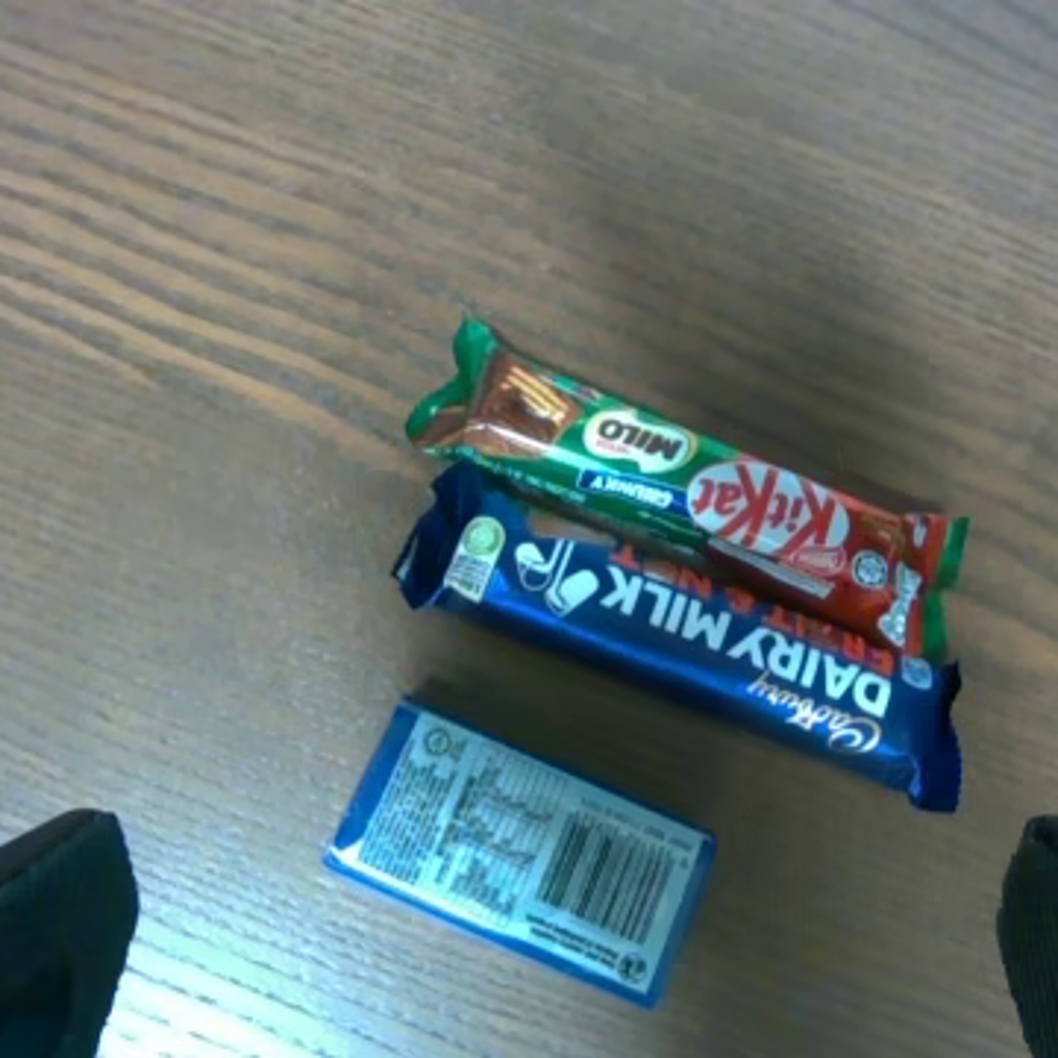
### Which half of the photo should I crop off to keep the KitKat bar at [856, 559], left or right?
Left

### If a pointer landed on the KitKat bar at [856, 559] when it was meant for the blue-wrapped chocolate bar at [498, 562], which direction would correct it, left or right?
Left

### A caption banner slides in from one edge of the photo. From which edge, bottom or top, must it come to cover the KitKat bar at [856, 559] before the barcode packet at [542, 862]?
Top

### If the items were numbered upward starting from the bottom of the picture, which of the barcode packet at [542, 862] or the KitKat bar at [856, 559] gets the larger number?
The KitKat bar

